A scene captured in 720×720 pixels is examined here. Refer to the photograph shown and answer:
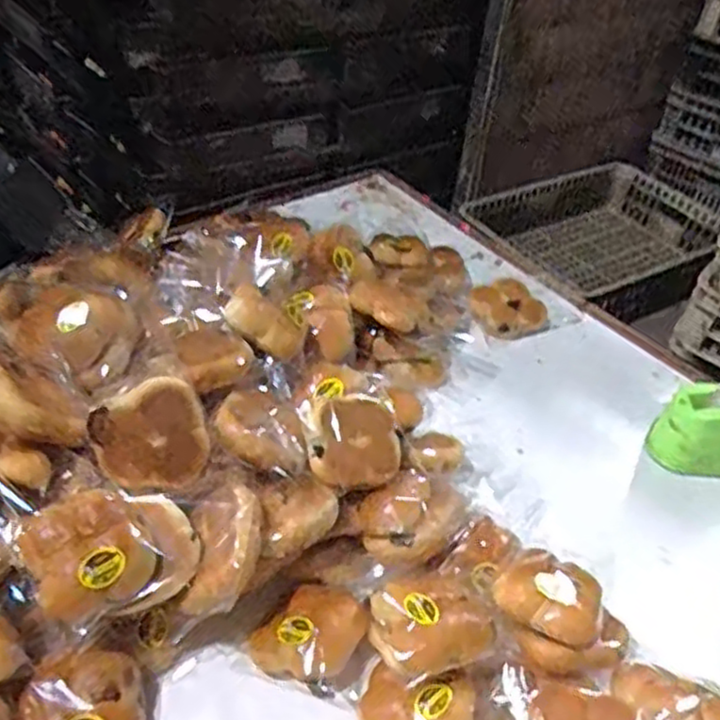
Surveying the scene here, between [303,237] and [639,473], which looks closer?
[639,473]

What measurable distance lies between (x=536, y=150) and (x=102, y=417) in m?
1.288

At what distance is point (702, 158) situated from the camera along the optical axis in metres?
1.735

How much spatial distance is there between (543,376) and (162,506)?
0.635 meters

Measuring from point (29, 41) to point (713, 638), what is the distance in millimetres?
1591

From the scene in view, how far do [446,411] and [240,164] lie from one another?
0.694 metres

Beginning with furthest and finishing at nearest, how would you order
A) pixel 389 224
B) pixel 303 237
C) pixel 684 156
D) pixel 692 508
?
pixel 684 156
pixel 389 224
pixel 303 237
pixel 692 508

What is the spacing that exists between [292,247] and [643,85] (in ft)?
3.582

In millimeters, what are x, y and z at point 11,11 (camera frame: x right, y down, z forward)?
(-713, -713, 1495)

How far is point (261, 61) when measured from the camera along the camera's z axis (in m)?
1.310

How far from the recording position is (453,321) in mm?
1174

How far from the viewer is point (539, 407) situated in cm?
106.1

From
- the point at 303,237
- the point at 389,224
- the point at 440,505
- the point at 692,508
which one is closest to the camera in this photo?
the point at 440,505

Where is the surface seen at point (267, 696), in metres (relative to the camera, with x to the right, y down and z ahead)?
(-0.091, 0.330, 0.715)

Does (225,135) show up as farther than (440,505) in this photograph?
Yes

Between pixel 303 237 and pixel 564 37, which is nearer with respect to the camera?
pixel 303 237

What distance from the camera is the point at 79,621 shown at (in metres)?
0.648

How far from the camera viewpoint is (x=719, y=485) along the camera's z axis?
967 millimetres

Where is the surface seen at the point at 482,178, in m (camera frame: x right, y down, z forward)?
(0.278, -0.413, 1.663)

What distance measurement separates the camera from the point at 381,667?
0.727 m

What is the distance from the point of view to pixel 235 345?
2.670 feet

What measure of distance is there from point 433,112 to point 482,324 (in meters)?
0.614

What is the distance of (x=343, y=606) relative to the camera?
0.764 m
